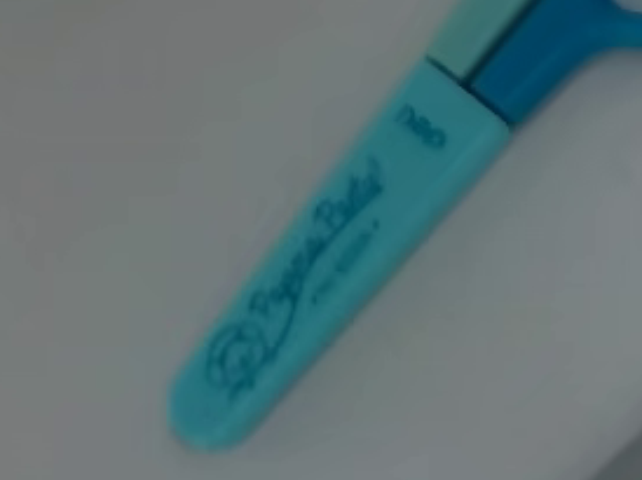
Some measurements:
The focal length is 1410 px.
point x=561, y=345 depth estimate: 0.21 m
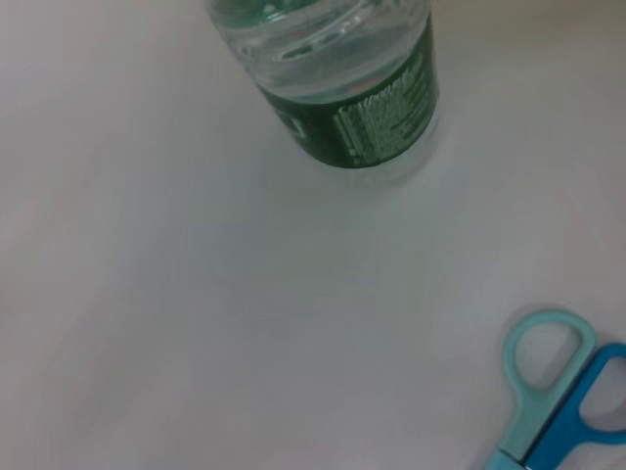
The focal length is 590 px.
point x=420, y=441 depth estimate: 0.22 m
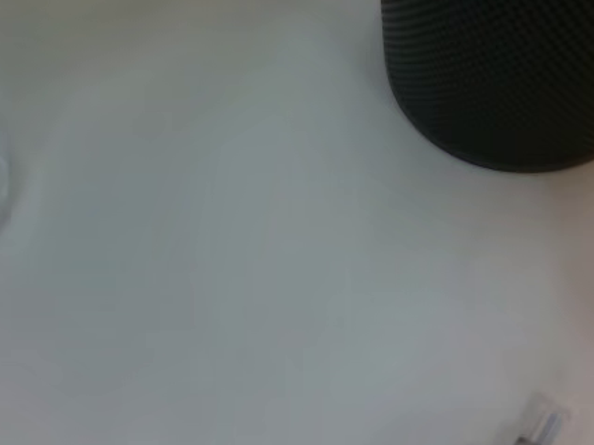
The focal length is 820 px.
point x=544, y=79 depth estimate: 0.18 m
